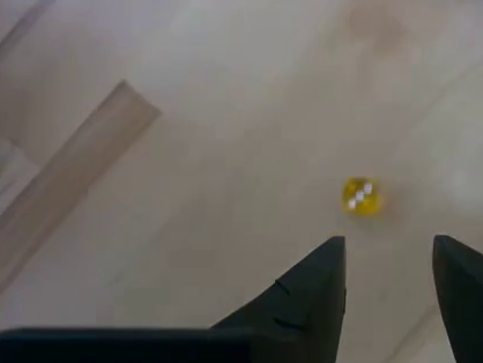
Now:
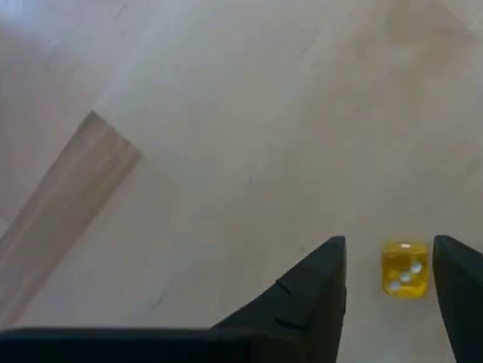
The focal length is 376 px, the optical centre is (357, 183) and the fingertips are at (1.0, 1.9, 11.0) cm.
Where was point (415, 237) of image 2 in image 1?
[369, 174]
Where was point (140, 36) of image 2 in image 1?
[167, 26]
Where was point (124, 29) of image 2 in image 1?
[154, 20]
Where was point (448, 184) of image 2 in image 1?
[392, 137]
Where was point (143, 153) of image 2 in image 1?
[162, 111]
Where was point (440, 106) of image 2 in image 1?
[385, 84]
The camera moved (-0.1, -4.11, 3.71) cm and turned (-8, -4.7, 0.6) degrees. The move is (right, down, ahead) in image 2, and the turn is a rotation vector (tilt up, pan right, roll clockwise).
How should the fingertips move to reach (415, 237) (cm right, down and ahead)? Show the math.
In image 1: (369, 174)
Lens distortion: small
Corrected for the turn = (369, 174) rotated by (8, 4.7, -0.6) degrees = (400, 120)
Parallax in y = 120 - 237 = -117 px
Pixels from centre = 120 - 183 = -63 px
Depth = (focal length * move down - pixels from centre * move ahead) / parallax = (376 * (-4.11) - (-63) * 3.71) / (-117) = (-1545.36 - (-233.73)) / (-117) = -1311.63 / (-117) = 11.2 cm
Right of the camera = (x - centre x) * depth / focal length = (415 - 357) * 11.2 / 376 = 1.7 cm
Down from the camera = (y - centre y) * depth / focal length = (237 - 183) * 11.2 / 376 = 1.6 cm
From the fingertips = (right, down, depth) - fingertips = (1.7, 1.6, 11.2) - (1.0, 1.9, 11.0) = (0.7, -0.3, 0.2) cm
Is that point where the fingertips would close? yes
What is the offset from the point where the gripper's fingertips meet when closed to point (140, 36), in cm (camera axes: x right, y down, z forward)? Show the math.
In image 1: (167, 26)
Lens distortion: small
Corrected for the turn = (167, 26) rotated by (8, 4.7, -0.6) degrees = (191, -30)
Parallax in y = -30 - 36 = -66 px
Pixels from centre = -30 - 183 = -213 px
Depth = (focal length * move down - pixels from centre * move ahead) / parallax = (376 * (-4.11) - (-213) * 3.71) / (-66) = (-1545.36 - (-790.23)) / (-66) = -755.13 / (-66) = 11.4 cm
Right of the camera = (x - centre x) * depth / focal length = (140 - 357) * 11.4 / 376 = -6.6 cm
Down from the camera = (y - centre y) * depth / focal length = (36 - 183) * 11.4 / 376 = -4.5 cm
From the fingertips = (right, down, depth) - fingertips = (-6.6, -4.5, 11.4) - (1.0, 1.9, 11.0) = (-7.6, -6.4, 0.4) cm
Is that point where the fingertips would close? no
